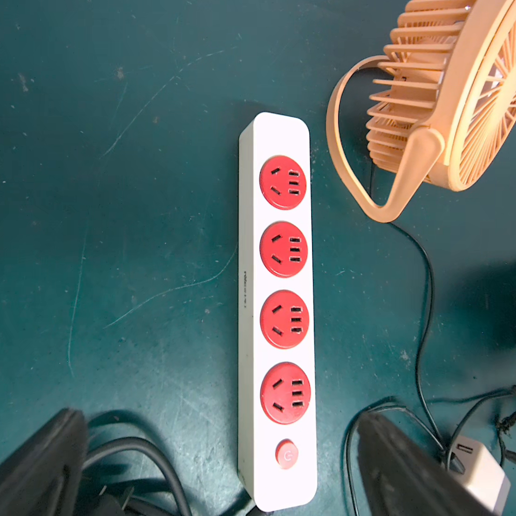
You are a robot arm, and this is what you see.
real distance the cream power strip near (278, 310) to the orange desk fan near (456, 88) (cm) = 15.7
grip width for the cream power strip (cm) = 5.0
